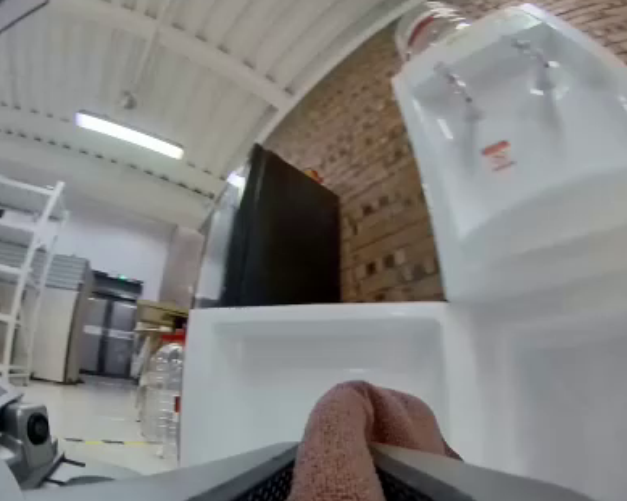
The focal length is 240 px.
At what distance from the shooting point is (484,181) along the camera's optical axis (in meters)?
0.255

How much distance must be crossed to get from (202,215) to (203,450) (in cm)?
415.0

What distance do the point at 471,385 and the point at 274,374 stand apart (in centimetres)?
20.3

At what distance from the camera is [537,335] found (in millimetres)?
175

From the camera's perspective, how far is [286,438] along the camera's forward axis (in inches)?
8.02

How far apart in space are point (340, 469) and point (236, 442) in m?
0.228

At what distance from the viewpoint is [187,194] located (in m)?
3.672

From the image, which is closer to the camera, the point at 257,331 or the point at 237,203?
the point at 257,331

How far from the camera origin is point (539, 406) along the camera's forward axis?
0.566 ft

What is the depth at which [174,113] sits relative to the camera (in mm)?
2623

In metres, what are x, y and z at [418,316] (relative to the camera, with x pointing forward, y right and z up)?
(0.216, 0.102, -0.061)

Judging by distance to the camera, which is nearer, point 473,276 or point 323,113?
point 473,276

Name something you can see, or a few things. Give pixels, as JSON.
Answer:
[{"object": "cabinet", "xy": [603, 382]}]

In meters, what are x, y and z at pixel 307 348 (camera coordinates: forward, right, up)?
(0.250, -0.008, -0.106)

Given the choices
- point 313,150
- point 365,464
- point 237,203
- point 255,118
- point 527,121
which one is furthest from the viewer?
point 255,118

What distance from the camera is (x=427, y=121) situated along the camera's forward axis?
1.078ft

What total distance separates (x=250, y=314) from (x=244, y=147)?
3341mm

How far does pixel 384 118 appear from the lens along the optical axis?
1.086 m
